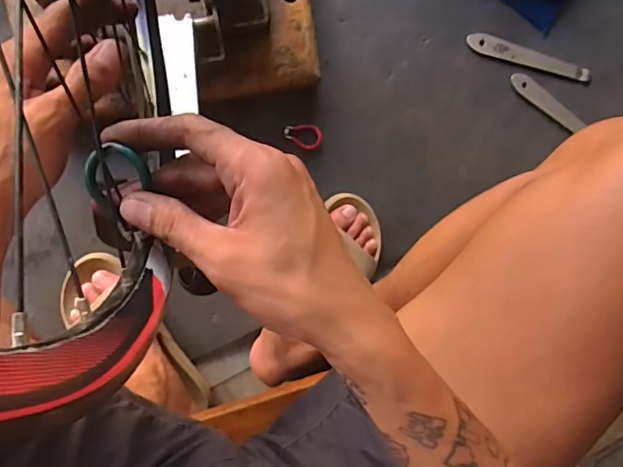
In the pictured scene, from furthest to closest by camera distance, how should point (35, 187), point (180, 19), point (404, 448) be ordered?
point (180, 19), point (35, 187), point (404, 448)

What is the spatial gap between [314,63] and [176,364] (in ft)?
1.466

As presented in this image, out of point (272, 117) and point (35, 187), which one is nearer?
point (35, 187)

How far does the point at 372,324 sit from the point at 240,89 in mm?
493

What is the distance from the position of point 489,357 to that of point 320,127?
45.0 centimetres

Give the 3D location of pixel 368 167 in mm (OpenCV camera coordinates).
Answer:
(84, -97, 740)

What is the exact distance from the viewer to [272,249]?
0.237m

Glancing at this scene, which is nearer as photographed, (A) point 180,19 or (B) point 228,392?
(A) point 180,19

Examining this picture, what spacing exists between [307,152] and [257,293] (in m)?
0.502

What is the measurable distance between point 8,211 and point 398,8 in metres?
0.610

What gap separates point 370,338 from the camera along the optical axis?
0.804 ft

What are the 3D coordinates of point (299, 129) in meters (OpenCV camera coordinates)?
(-0.017, -0.149, 0.713)

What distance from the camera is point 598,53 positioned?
0.748m

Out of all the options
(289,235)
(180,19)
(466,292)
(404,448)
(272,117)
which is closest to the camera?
(289,235)

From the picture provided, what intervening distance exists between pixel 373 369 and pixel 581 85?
0.704 metres

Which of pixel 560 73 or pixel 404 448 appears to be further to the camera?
pixel 560 73

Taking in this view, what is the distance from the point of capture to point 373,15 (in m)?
0.724

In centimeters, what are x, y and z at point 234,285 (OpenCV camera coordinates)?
(-3.7, 2.5, 23.9)

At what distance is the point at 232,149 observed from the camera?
0.793 feet

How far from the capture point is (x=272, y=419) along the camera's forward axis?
0.518 m

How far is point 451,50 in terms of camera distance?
0.734 meters

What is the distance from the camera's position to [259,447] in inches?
17.90

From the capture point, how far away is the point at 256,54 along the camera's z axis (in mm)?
656
